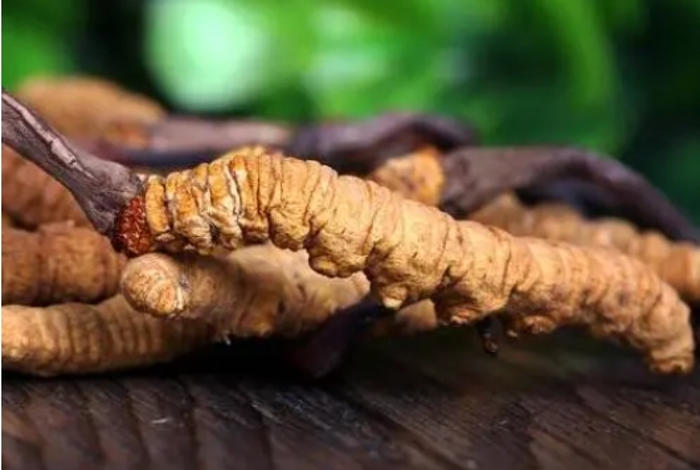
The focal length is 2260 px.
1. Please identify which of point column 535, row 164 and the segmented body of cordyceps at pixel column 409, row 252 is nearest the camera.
The segmented body of cordyceps at pixel column 409, row 252.
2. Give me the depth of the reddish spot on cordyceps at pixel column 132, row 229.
15.9 cm.
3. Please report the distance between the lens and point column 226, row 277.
16.4 cm.
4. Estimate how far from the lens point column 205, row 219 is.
15.6 cm.
